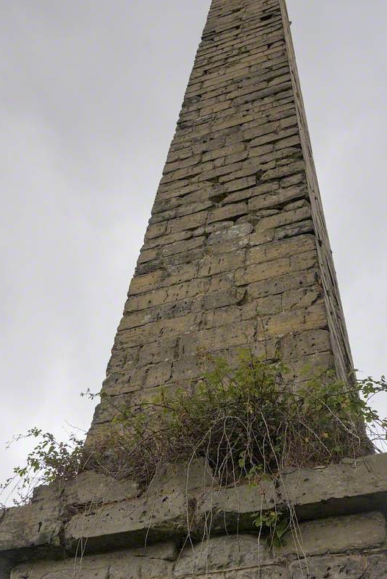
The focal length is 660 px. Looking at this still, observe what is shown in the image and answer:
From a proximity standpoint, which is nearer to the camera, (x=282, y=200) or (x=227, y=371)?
(x=227, y=371)

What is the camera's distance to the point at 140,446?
10.2 feet

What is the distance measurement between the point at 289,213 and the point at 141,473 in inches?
86.3

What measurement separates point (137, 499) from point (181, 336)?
1.27 m

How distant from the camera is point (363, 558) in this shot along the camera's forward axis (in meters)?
2.38

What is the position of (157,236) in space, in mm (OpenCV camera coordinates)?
(-264, -382, 4851)

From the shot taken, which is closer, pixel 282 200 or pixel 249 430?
pixel 249 430

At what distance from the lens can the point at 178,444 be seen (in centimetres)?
301

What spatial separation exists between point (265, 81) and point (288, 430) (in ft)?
13.2

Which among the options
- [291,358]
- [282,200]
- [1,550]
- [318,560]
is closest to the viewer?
[318,560]

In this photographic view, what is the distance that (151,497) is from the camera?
283 centimetres

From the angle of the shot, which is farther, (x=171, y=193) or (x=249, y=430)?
(x=171, y=193)

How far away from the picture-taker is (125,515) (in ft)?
9.15

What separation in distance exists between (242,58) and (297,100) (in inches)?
32.3

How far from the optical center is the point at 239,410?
294 cm

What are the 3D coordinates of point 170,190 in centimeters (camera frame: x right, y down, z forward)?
(-18, -77, 524)

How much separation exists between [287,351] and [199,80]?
12.8 feet

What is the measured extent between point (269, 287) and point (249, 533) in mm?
1712

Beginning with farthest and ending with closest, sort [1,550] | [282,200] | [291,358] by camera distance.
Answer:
[282,200]
[291,358]
[1,550]

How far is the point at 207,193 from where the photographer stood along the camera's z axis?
502cm

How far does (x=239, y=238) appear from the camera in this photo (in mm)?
4475

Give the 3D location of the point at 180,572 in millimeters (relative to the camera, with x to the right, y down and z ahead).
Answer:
(-52, 1135, 2596)

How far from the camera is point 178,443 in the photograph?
302 centimetres
